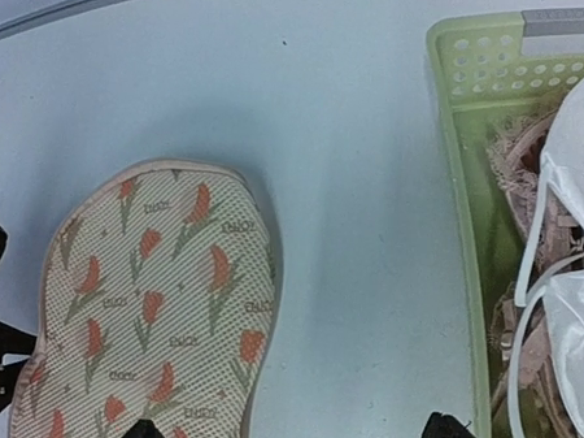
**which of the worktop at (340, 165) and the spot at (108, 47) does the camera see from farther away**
For the worktop at (340, 165) versus the spot at (108, 47), the deeper object is the spot at (108, 47).

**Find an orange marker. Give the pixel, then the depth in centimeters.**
This photo doesn't show any orange marker.

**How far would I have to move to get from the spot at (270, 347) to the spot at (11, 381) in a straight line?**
The segment joining the spot at (270, 347) and the spot at (11, 381) has a length of 20.3 cm.

